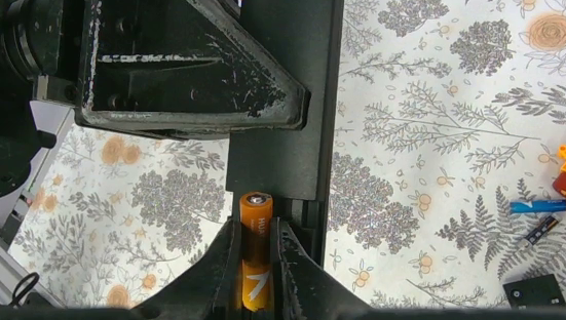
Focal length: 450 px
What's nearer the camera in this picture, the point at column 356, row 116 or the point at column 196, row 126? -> Looks like the point at column 196, row 126.
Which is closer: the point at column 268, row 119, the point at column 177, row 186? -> Should be the point at column 268, row 119.
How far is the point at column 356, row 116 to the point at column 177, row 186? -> Best guess: 249 mm.
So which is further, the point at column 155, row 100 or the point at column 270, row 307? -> The point at column 155, row 100.
